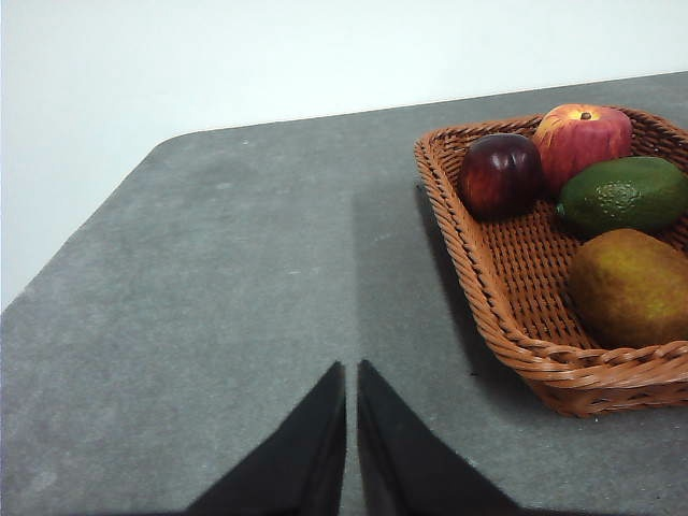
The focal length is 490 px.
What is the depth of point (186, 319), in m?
0.343
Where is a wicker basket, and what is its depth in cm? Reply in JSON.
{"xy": [510, 262], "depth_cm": 33.7}
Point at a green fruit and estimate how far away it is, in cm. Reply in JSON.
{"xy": [639, 192], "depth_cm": 31.2}
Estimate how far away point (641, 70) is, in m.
0.700
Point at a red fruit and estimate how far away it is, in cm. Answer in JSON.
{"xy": [500, 177], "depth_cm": 35.5}
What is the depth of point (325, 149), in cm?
60.3
